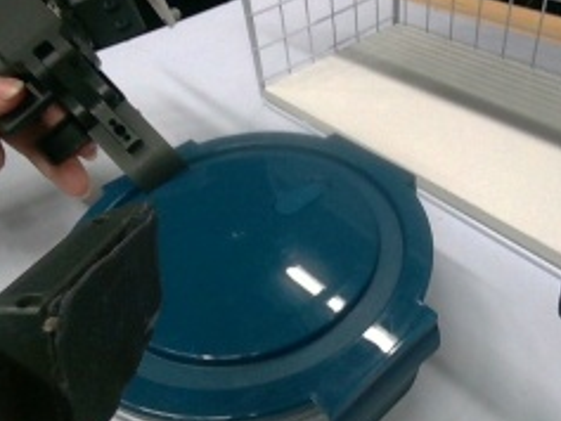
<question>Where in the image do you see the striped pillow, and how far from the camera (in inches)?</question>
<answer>I'd need a view that shows the striped pillow, and this one doesn't.</answer>
